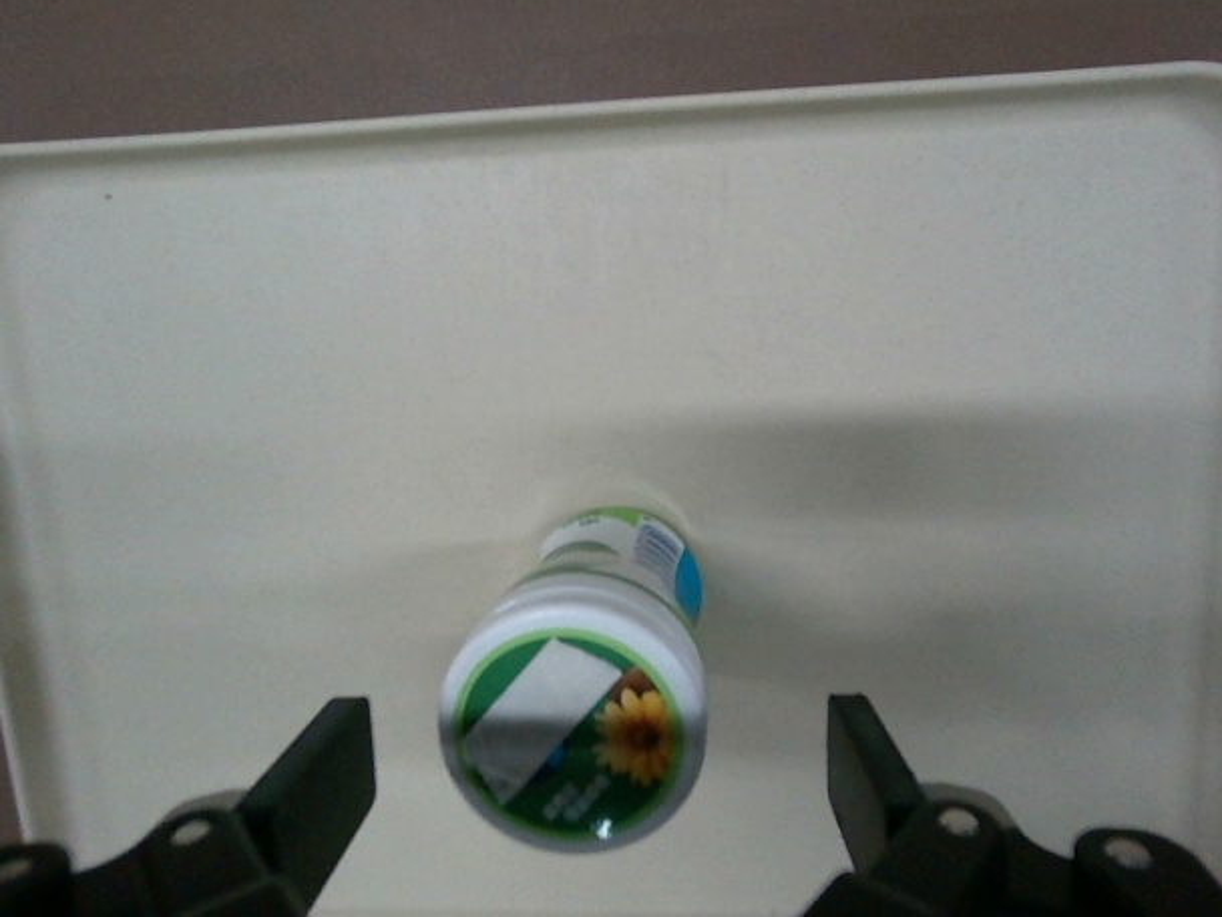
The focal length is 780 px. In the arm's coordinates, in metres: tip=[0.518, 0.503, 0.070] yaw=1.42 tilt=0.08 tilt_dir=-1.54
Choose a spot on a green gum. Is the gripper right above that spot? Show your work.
Green gum: pixel (579, 708)
Going straight down, the gripper lands at: (603, 701)
Gap right in the picture ≈ -0.004 m
Gap up in the picture ≈ 0.000 m
Picture right, in the arm's axes = (cos(yaw), sin(yaw)) = (cos(1.42), sin(1.42)) = (0.150, 0.989)
Picture up, in the arm's axes = (-sin(yaw), cos(yaw)) = (-0.989, 0.150)
Move = gap right · picture right + gap up · picture up = -0.004 · (0.150, 0.989) + 0.000 · (-0.989, 0.150) = (-0.001, -0.004) m
Target = tip + move = (0.518, 0.503) + (-0.001, -0.004) = (0.517, 0.499) m
Length of the move = √((-0.001)² + (-0.004)²) = 0.004 m
Lined up (within 0.02 m)? 0.004 < 0.02, so yes
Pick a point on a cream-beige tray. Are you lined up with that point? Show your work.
Cream-beige tray: pixel (967, 254)
Going straight down, the gripper lands at: (603, 701)
Gap right in the picture ≈ 0.093 m
Gap up in the picture ≈ 0.092 m
Picture right, in the arm's axes = (cos(yaw), sin(yaw)) = (cos(1.42), sin(1.42)) = (0.150, 0.989)
Picture up, in the arm's axes = (-sin(yaw), cos(yaw)) = (-0.989, 0.150)
Move = gap right · picture right + gap up · picture up = 0.093 · (0.150, 0.989) + 0.092 · (-0.989, 0.150) = (-0.077, 0.106) m
Target = tip + move = (0.518, 0.503) + (-0.077, 0.106) = (0.441, 0.609) m
Length of the move = √((-0.077)² + 0.106²) = 0.131 m
Lined up (within 0.02 m)? 0.131 ≥ 0.02, so no
